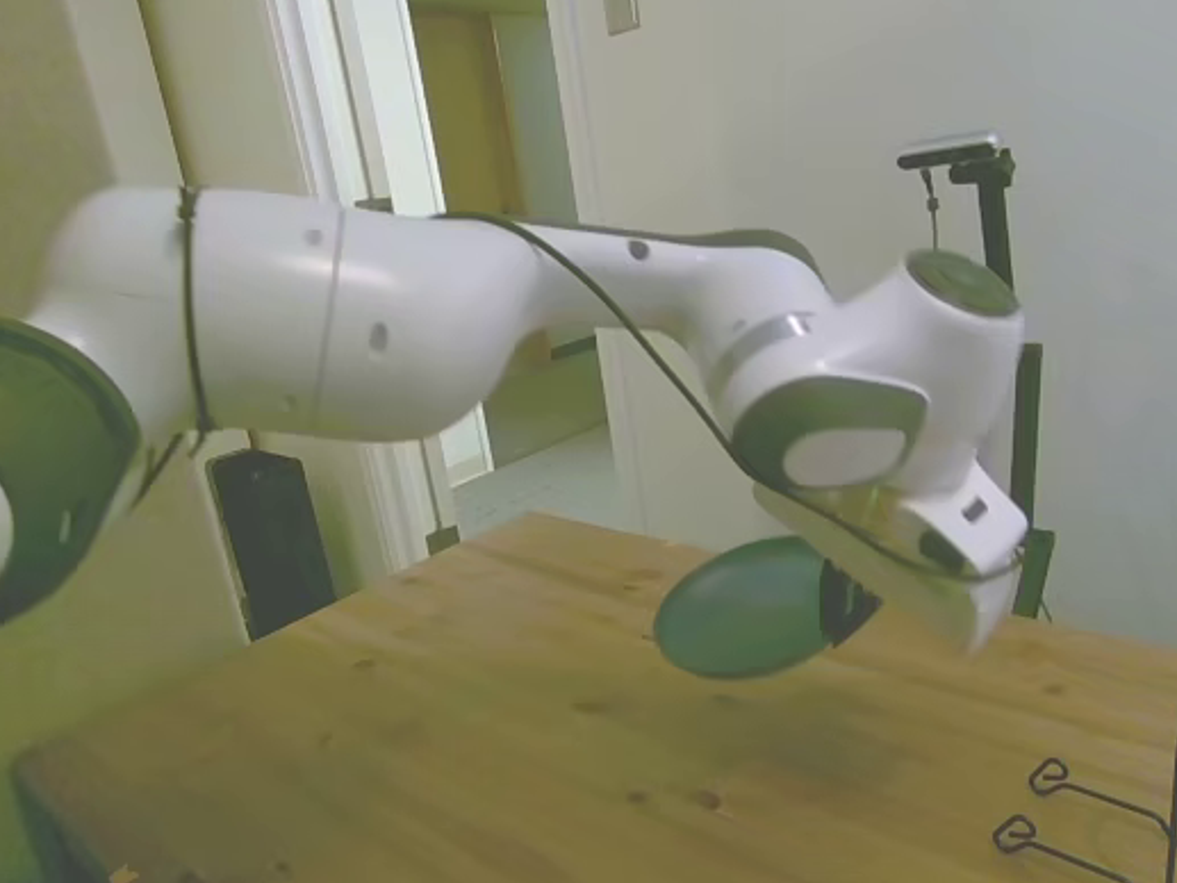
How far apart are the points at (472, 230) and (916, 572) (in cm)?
36.7
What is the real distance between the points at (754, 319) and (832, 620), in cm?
29.7
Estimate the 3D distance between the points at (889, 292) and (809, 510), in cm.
21.4
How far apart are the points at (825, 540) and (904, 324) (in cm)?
22.6
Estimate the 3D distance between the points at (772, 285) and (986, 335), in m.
0.12
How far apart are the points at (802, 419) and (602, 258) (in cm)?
14.9
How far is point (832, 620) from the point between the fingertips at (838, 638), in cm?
3.1
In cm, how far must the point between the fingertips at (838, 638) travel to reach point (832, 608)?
4.2
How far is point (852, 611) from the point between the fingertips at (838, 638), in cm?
5.5
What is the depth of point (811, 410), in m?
0.47
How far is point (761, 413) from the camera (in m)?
0.48
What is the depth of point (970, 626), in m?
0.58
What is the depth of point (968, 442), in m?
0.52
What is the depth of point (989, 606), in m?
0.56
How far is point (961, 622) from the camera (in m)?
0.59
